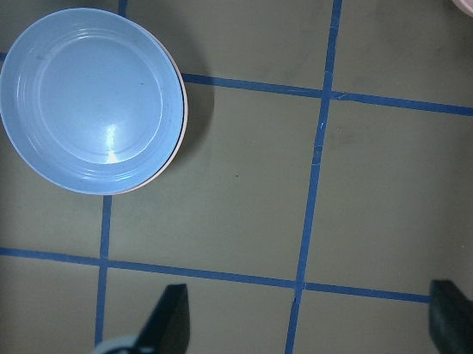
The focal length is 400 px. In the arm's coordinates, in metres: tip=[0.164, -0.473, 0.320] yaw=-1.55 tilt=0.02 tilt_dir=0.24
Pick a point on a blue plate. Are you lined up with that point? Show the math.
Blue plate: at (95, 109)
Spot straight below the gripper: (289, 176)
Offset right in the image ≈ -0.226 m
Offset up in the image ≈ 0.086 m
Image right, in the arm's axes = (cos(yaw), sin(yaw)) = (cos(-1.55), sin(-1.55)) = (0.021, -1.000)
Image up, in the arm's axes = (-sin(yaw), cos(yaw)) = (1.000, 0.021)
Move = offset right × image right + offset up × image up = -0.226 × (0.021, -1.000) + 0.086 × (1.000, 0.021) = (0.081, 0.228) m
Goal = tip + move = (0.164, -0.473) + (0.081, 0.228) = (0.245, -0.245) m
Length of the move = √(0.081² + 0.228²) = 0.242 m
Lined up (within 0.02 m)? 0.242 ≥ 0.02, so no
